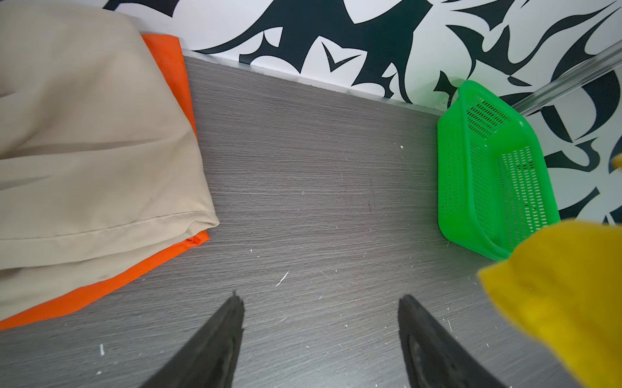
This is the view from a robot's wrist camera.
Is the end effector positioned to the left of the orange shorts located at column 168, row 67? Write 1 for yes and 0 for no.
0
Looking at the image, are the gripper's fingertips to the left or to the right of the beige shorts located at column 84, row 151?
Right.
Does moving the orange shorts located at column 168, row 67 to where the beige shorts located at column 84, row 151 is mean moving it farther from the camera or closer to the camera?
Closer.
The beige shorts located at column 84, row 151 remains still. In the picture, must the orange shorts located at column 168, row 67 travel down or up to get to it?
Down.
